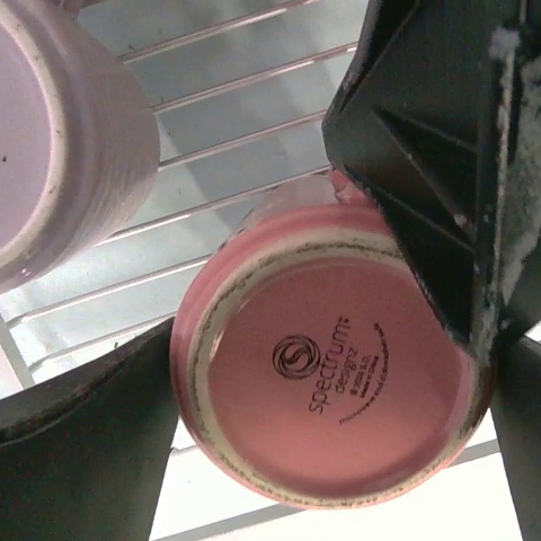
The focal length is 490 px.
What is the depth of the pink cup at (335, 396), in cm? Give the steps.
Actual size ≈ 7.4 cm
Endpoints: (228, 242), (402, 493)
Apparent size = √((402 − 228)² + (493 − 242)²) = 305 px
Depth = focal length × actual size ÷ apparent size = 490 × 7.4 ÷ 305 = 11.9 cm
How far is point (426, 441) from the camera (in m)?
0.118
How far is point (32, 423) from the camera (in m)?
0.071
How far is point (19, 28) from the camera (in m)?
0.126
